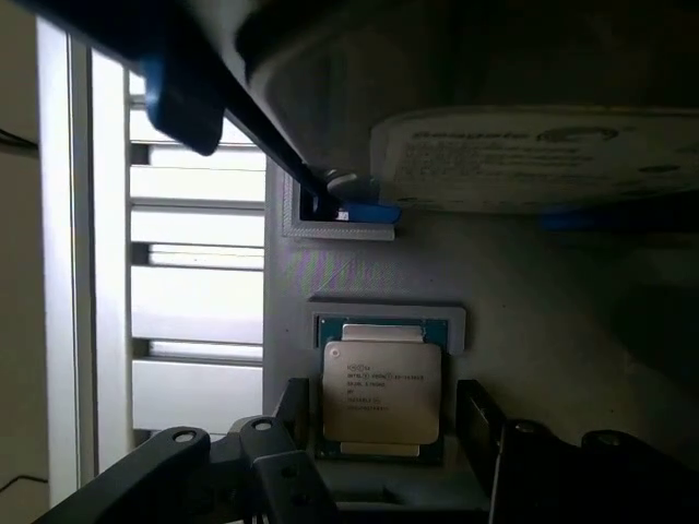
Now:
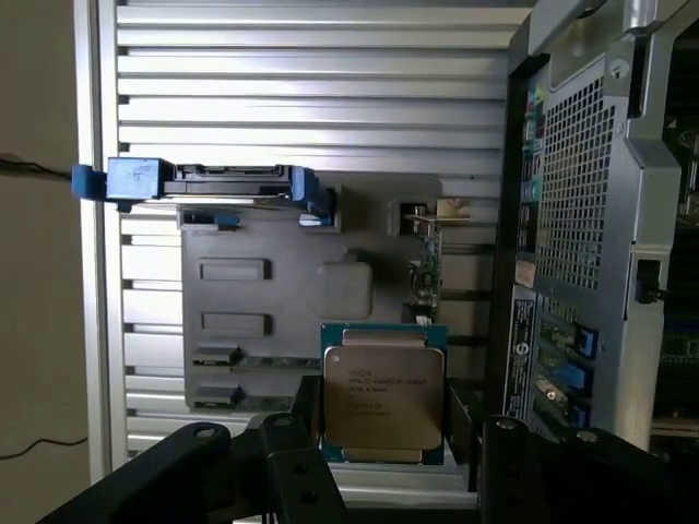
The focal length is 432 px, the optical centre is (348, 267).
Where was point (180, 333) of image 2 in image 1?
hidden
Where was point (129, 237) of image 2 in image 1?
[146, 248]
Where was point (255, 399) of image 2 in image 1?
out of view
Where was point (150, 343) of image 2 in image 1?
hidden
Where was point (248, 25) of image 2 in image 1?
out of view
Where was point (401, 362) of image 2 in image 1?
moved
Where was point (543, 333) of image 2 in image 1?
out of view
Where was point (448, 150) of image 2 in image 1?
out of view
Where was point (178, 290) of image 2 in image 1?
[251, 364]
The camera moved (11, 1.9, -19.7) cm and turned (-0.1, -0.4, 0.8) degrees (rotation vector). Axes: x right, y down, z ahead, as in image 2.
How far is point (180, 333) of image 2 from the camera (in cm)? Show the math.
Match in image 1: hidden, so can't triangulate
Depth ≈ 37.4 cm
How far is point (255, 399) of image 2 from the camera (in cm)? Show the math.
Match in image 1: out of view, so can't triangulate
Depth ≈ 36.4 cm
